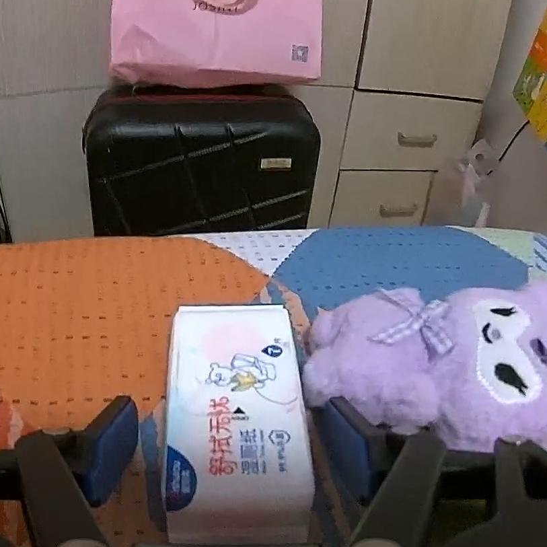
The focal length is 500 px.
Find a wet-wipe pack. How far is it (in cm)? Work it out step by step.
Pixel: (237, 444)
Edge pixels: (165, 424), (305, 424)
Size in pixels = 305 - 165 = 140 px
Real size ≈ 4.1 cm
Depth = focal length * real size / size in pixels = 500 * 4.1 / 140 = 14.6 cm
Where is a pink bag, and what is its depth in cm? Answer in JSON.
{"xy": [214, 3], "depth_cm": 64.6}
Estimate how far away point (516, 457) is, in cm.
7.8
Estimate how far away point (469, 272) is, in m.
0.244
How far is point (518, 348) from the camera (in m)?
0.149
